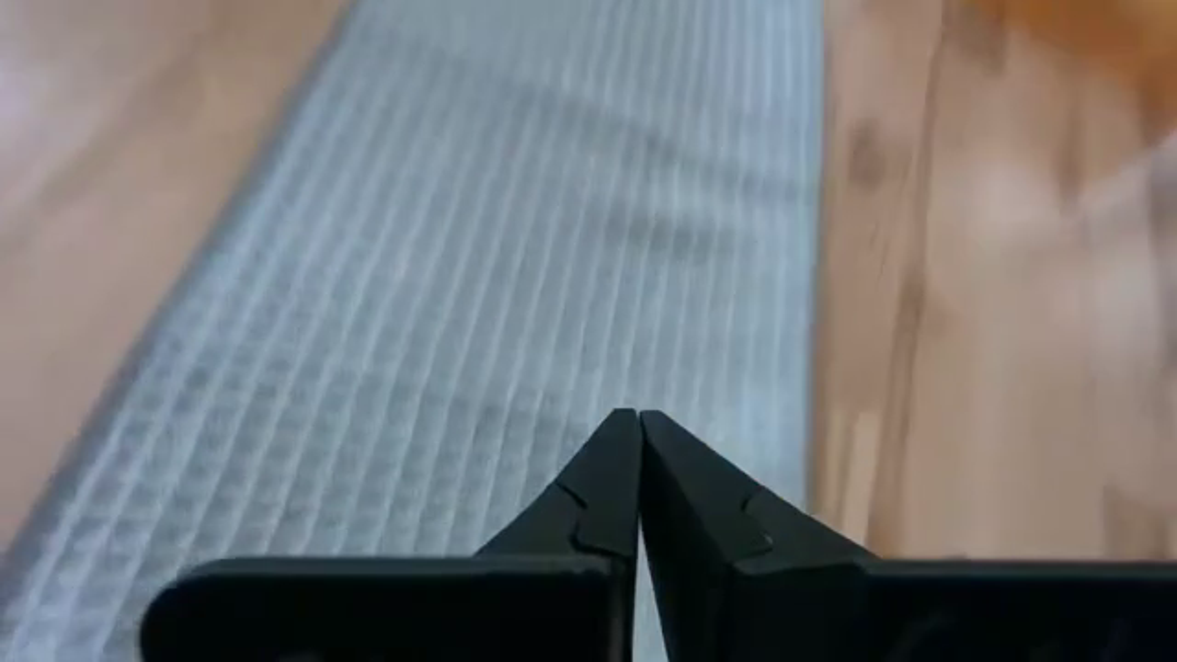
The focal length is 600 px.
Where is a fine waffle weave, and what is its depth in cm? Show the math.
Position in the image: (497, 239)
Edges: (151, 331), (808, 331)
Size in pixels = 808 − 151 = 657 px
True size ≈ 19.3 cm
Depth = focal length × true size / size in pixels = 600 × 19.3 / 657 = 17.6 cm
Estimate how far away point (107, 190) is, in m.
0.15
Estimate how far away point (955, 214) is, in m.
0.26
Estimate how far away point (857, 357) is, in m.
0.21
